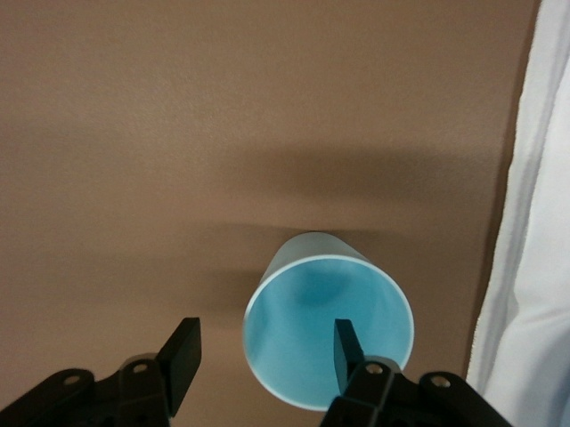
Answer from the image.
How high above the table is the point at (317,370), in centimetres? 6.3 cm
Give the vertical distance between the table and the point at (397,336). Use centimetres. 7.4 cm
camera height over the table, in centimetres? 22.5 cm
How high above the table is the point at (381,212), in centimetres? 0.0 cm
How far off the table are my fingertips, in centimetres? 7.5 cm
